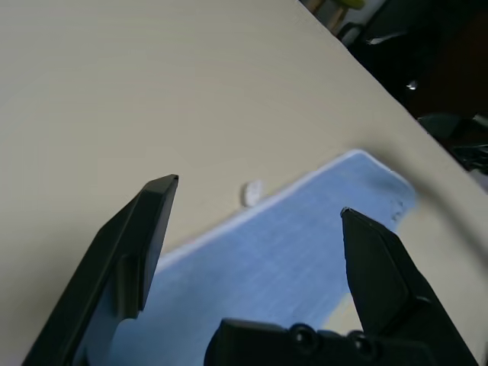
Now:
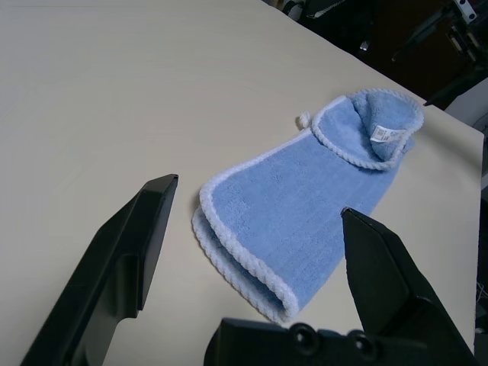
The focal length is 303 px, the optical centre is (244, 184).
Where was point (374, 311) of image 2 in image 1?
on the gripper
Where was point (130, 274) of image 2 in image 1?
on the gripper
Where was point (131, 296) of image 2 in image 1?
on the gripper
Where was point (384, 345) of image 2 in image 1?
on the gripper
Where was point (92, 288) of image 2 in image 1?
on the gripper
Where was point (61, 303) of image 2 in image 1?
on the gripper
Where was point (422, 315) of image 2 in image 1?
on the gripper
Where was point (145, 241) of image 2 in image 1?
on the gripper
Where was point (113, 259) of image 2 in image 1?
on the gripper
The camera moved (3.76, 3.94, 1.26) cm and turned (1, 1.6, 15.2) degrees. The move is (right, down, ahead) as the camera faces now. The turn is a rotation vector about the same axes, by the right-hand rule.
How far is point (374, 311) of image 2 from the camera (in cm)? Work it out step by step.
Same point in image 1: it moves with the camera, so can't triangulate
Estimated depth ≈ 9.6 cm
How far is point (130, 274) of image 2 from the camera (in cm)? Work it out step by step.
Same point in image 1: it moves with the camera, so can't triangulate
Estimated depth ≈ 8.2 cm
